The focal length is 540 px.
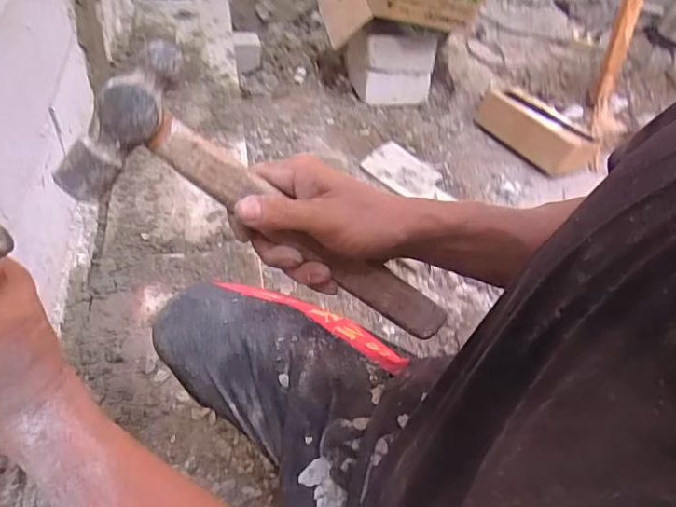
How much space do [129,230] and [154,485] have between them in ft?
2.768

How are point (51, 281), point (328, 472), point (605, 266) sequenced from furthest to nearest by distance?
point (51, 281)
point (328, 472)
point (605, 266)

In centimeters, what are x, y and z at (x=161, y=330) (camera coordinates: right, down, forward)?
(-20.9, 9.1, 62.5)

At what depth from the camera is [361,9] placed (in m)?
1.381

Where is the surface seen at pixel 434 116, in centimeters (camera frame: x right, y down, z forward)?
(27.7, -39.5, 155.7)

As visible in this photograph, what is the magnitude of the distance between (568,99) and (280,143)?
930mm

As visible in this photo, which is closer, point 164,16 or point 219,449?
point 219,449

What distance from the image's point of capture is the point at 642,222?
0.219m

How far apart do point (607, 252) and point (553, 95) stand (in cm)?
161.9

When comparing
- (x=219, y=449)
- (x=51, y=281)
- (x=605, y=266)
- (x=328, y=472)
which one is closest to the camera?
(x=605, y=266)

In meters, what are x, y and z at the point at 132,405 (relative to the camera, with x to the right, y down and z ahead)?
(-0.302, 0.224, 0.773)

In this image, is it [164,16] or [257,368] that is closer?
[257,368]

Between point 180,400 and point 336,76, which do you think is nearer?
point 180,400

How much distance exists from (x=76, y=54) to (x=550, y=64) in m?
1.360

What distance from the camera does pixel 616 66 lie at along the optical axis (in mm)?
1674

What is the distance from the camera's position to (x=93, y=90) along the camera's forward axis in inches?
45.13

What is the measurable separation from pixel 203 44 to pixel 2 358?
4.821ft

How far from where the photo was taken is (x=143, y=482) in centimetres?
29.6

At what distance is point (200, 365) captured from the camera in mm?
593

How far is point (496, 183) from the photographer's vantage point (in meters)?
1.410

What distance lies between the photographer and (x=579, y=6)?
1.941 meters

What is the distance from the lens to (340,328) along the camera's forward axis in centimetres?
58.0

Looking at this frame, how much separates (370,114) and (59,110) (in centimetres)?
80.5
